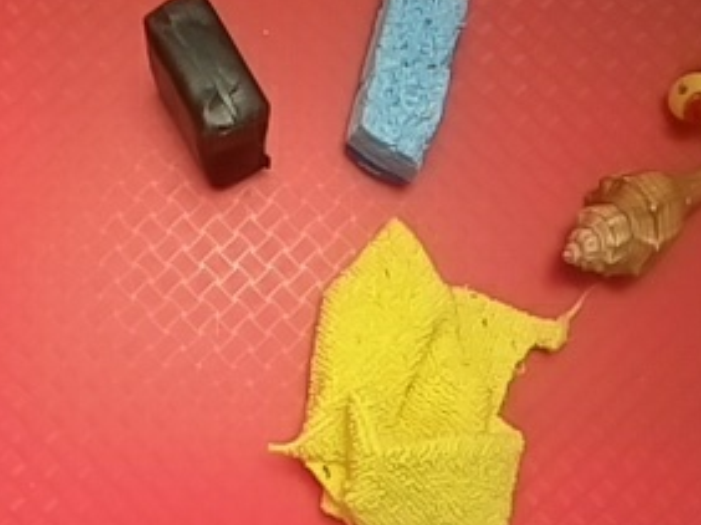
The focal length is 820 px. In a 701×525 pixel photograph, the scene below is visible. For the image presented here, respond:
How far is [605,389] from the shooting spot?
0.31m

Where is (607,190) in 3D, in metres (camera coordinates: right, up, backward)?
(0.089, 0.025, -0.312)

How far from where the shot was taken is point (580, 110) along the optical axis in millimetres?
331

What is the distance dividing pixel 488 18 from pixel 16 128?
0.592 feet

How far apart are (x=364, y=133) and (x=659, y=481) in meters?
0.16

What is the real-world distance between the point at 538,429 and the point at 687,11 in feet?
0.57

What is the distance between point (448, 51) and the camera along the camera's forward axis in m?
0.31

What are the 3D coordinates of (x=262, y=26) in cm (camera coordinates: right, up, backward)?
(-3.2, 8.8, -31.8)

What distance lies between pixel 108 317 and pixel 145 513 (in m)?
0.07

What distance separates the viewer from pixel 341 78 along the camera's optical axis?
0.32 m

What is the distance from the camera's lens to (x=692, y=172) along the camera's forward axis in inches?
12.76

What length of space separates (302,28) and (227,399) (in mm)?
141

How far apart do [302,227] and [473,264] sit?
62 mm

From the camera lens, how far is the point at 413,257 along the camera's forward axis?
0.30 m

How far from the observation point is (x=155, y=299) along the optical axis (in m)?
0.29

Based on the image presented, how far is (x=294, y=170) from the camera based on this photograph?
30.7 cm

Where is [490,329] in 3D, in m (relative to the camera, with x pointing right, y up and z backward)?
(0.049, -0.023, -0.297)

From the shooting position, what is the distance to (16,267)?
0.915 feet
